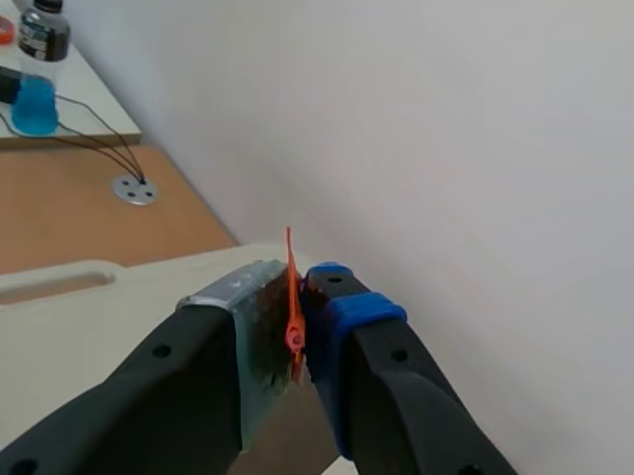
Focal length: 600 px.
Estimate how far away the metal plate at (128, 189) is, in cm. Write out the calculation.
Actual size ≈ 7.2 cm
Edges: (111, 185), (157, 196)
Size in pixels = √((157 - 111)² + (196 - 185)²) = 47 px
Distance = focal length · actual size / size in pixels = 600 · 7.2 / 47 = 91.9 cm
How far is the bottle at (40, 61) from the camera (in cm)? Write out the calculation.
Actual size ≈ 5.8 cm
Edges: (21, 60), (62, 64)
Size in pixels = √((62 - 21)² + (64 - 60)²) = 41 px
Distance = focal length · actual size / size in pixels = 600 · 5.8 / 41 = 84.9 cm
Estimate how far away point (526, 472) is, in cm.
70.2
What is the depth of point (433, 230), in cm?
71.6
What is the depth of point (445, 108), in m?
0.668
